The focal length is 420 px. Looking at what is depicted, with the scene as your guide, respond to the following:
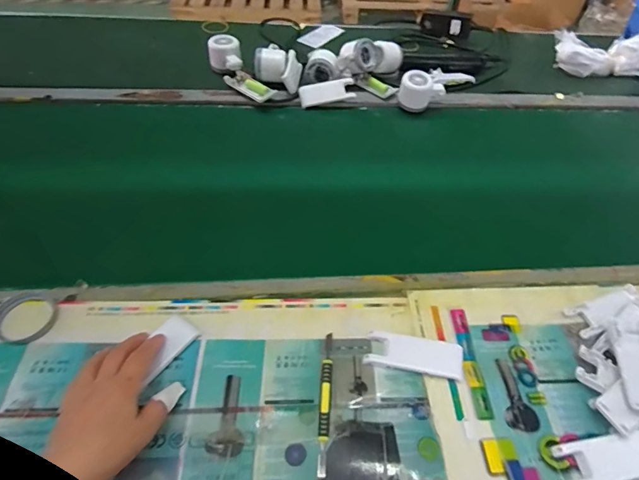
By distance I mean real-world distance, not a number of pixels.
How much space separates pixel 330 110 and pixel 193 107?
250mm

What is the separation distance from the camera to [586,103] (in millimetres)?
824

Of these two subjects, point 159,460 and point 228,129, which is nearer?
point 159,460

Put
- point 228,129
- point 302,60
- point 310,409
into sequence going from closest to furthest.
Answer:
point 310,409 → point 228,129 → point 302,60

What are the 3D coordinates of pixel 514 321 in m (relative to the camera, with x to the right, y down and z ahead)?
(0.231, 0.096, 0.483)

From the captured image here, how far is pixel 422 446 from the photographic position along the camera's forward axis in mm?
391

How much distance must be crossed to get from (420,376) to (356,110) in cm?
53.2

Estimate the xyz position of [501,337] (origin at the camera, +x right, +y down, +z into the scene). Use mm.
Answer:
(209, 111, 469)

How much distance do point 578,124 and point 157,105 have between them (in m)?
0.828

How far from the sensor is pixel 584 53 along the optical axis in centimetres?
87.3

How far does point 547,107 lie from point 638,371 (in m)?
0.592

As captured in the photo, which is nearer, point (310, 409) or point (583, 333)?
point (310, 409)

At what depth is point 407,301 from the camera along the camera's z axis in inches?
19.47

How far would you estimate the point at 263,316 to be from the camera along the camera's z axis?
481 millimetres

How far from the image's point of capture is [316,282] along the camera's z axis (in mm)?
519

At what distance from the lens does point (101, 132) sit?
0.771 metres

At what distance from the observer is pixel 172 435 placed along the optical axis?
15.78 inches

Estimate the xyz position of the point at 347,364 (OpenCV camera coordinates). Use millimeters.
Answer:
(30, 131, 446)

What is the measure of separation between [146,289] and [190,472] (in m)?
0.211

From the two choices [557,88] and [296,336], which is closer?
[296,336]

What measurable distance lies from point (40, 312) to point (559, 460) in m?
0.550

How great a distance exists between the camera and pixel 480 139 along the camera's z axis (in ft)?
2.516

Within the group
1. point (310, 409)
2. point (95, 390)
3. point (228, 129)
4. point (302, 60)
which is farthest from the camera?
point (302, 60)
